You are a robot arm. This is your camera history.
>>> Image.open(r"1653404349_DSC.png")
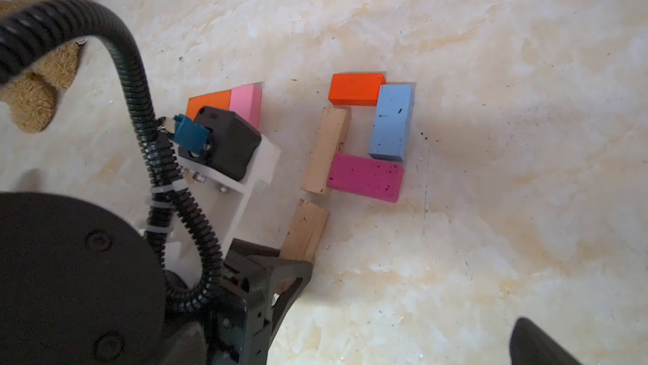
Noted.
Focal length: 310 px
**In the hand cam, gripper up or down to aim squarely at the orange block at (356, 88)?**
up

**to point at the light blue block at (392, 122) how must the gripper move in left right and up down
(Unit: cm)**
3.3 centimeters to the right, 0.1 centimeters up

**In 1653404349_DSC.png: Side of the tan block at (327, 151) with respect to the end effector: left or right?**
left

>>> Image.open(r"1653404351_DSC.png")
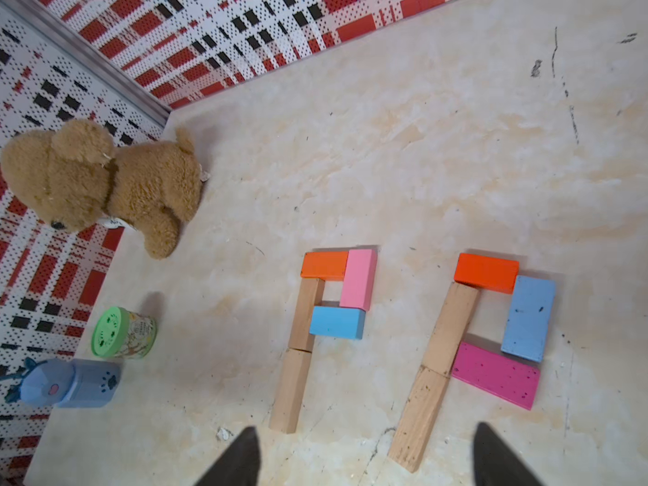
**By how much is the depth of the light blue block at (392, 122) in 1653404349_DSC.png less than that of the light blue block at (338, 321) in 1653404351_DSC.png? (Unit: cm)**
5.6 centimeters

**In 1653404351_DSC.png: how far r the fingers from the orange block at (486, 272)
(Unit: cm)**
21.6 centimeters

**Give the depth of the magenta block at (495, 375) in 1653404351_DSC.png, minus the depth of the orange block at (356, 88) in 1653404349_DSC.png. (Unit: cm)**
-4.5 centimeters

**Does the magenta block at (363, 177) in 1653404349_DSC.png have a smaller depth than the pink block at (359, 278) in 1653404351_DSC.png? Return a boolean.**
true

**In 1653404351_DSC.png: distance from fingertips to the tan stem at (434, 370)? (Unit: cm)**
18.4 centimeters

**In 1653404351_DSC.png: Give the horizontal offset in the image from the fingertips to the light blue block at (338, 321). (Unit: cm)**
2.3 centimeters to the left

